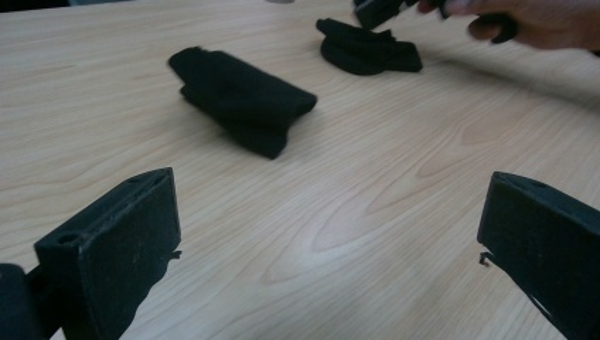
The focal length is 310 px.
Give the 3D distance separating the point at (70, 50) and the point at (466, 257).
approx. 384 millimeters

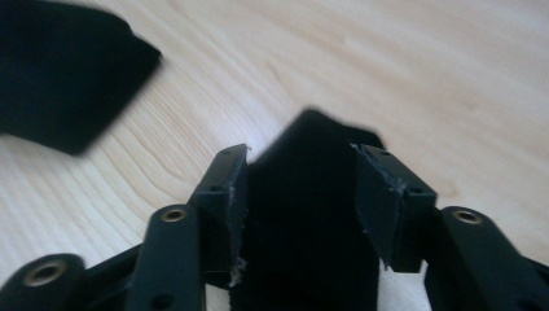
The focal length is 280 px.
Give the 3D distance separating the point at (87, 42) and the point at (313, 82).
approx. 139 millimeters

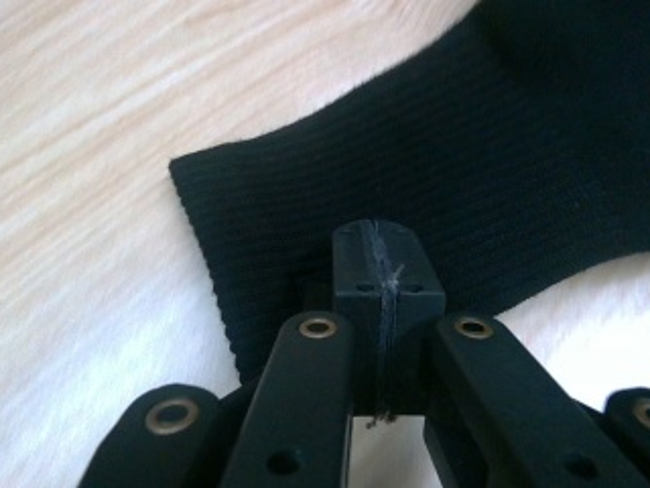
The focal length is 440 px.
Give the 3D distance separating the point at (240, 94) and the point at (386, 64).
approx. 49 millimeters

